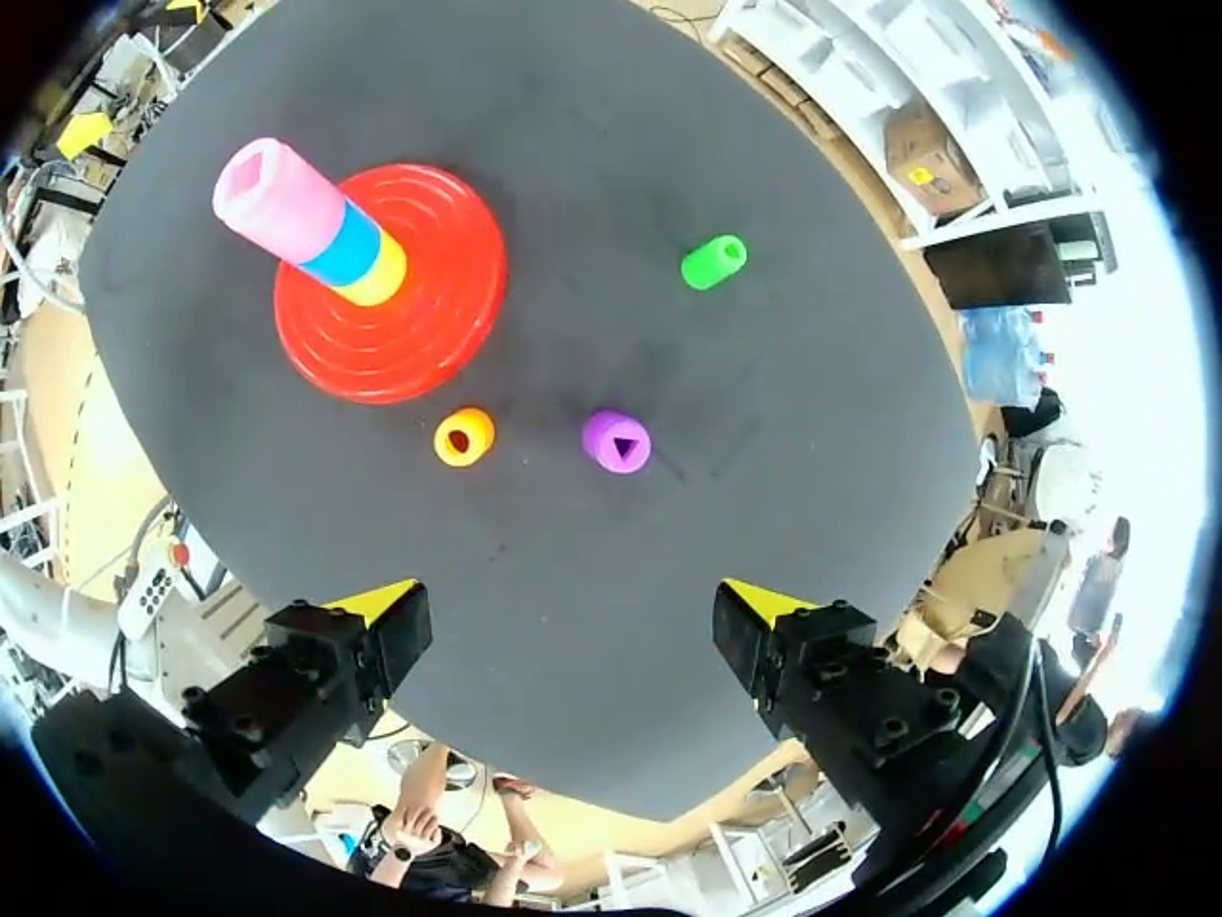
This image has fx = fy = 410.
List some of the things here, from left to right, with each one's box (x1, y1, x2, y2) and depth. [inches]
- red round plate: [275, 164, 508, 405], 9.0 in
- blue cylinder: [298, 201, 382, 287], 6.0 in
- yellow cylinder: [332, 229, 407, 308], 7.8 in
- yellow cylinder: [433, 407, 495, 468], 9.0 in
- purple cylinder: [582, 411, 651, 474], 8.9 in
- green cylinder: [682, 235, 747, 290], 9.1 in

